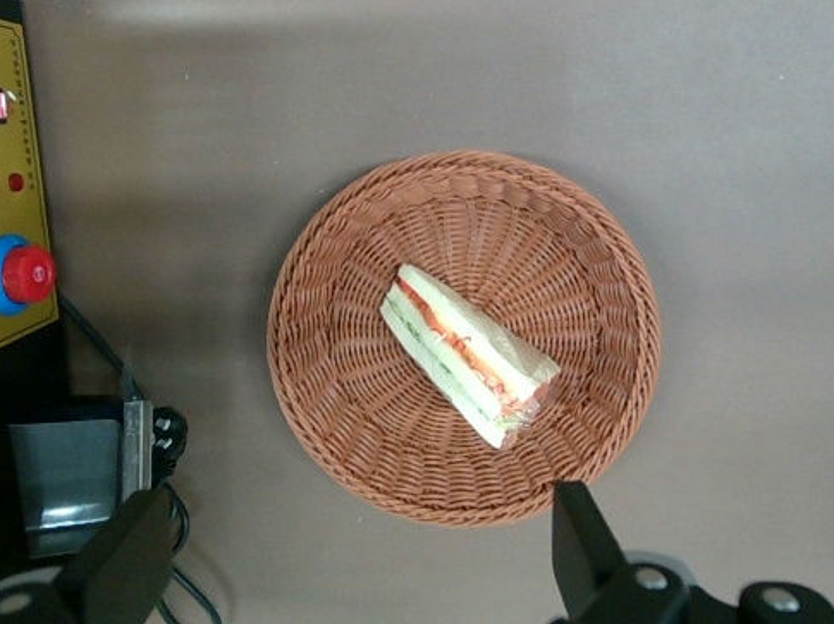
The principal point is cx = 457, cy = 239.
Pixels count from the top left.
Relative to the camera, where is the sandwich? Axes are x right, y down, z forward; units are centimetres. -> (0.8, 7.8, 45.1)
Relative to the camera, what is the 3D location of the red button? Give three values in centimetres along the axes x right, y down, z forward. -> (-30.7, 2.4, 45.5)
